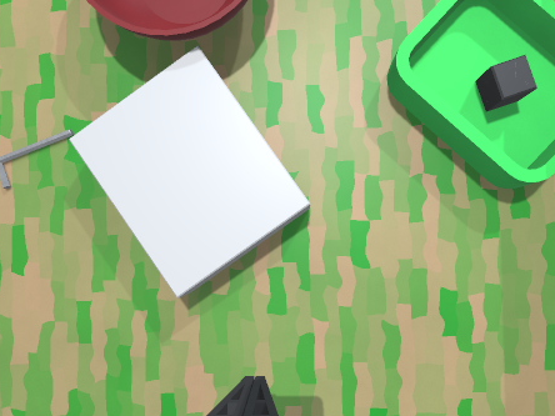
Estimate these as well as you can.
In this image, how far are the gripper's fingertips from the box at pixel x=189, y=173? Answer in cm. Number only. 12.5
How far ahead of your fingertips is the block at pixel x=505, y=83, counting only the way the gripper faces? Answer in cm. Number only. 6.4
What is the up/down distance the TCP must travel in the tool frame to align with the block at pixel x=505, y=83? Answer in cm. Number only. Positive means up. +14.5
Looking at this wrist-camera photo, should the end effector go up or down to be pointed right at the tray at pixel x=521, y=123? up
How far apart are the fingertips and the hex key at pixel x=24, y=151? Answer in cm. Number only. 21.7
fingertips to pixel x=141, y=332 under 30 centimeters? Yes.
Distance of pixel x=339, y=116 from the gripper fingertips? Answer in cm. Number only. 16.9
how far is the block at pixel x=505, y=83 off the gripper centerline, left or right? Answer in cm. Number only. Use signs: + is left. -13.3
